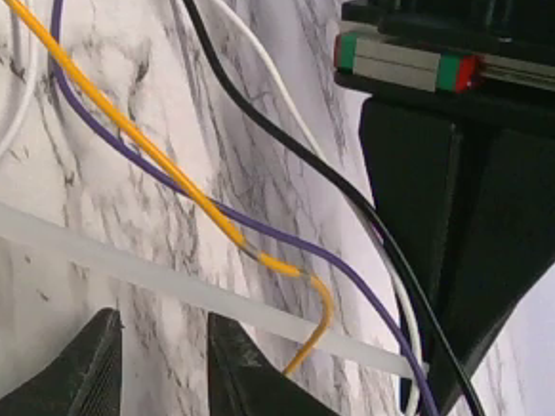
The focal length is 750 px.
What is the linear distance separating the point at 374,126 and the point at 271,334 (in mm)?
78

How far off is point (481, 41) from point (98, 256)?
0.089m

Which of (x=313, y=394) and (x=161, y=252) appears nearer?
(x=161, y=252)

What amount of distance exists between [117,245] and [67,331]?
0.026m

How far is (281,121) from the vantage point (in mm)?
259

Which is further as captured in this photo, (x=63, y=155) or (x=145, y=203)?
(x=145, y=203)

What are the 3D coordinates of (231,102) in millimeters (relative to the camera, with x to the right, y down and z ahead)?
(-14, -32, 229)

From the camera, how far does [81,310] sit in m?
0.150

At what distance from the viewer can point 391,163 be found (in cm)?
17.6

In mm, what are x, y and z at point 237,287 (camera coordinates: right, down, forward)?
(-12, 22, 212)

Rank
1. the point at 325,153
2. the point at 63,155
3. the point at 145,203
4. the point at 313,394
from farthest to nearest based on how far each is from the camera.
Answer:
the point at 325,153
the point at 313,394
the point at 145,203
the point at 63,155

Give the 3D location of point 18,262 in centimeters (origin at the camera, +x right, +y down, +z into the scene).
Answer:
(-4.9, 1.0, 13.7)

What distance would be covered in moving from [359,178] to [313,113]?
1.76 inches

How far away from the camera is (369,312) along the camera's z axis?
30.5cm

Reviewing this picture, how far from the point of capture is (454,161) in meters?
0.167

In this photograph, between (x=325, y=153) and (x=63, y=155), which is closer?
(x=63, y=155)

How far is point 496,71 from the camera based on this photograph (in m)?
0.158

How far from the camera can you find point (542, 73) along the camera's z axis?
0.498ft

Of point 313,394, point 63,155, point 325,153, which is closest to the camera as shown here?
point 63,155

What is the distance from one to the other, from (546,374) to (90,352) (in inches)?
23.10

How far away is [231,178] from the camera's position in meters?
0.220

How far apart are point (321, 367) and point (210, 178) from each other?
84 millimetres

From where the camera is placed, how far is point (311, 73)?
295 mm
